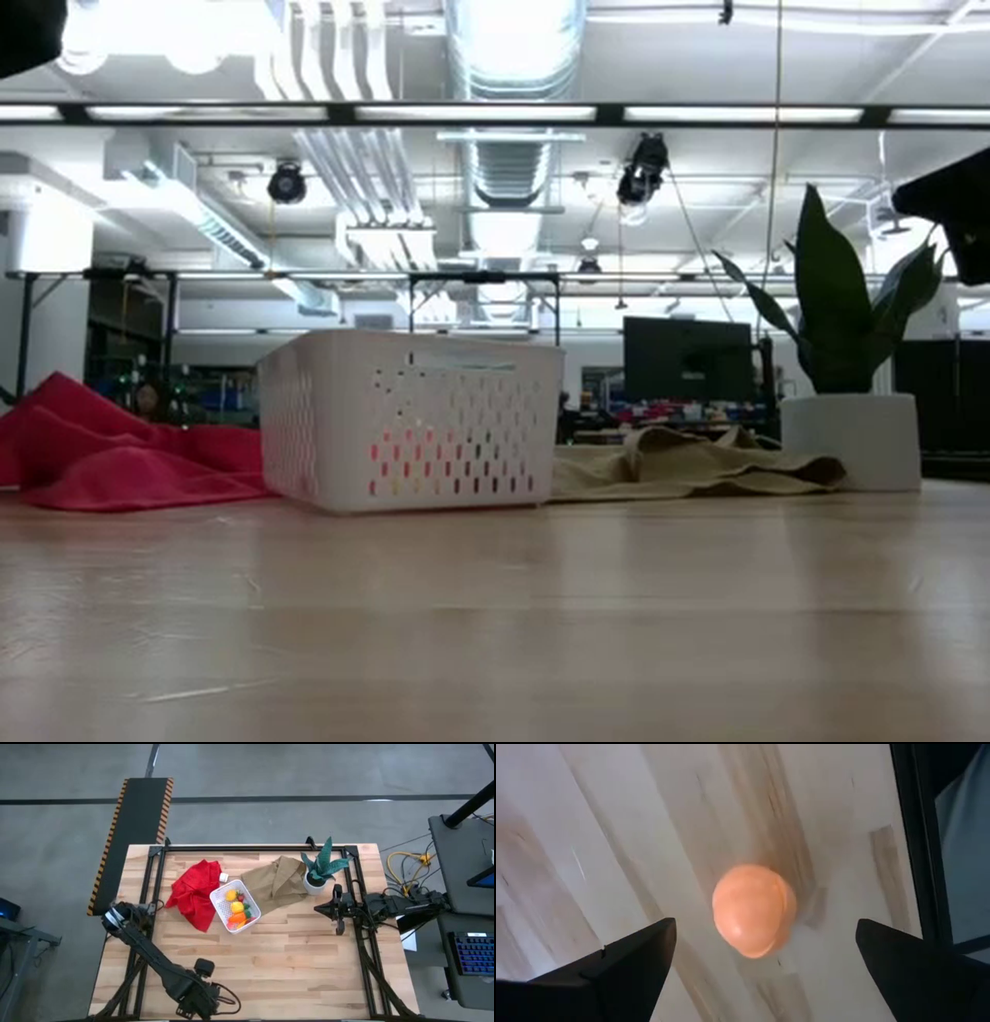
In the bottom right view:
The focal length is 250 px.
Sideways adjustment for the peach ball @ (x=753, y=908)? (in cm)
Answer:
0.5 left
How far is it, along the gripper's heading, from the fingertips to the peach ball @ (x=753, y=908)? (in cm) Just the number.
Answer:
3.7
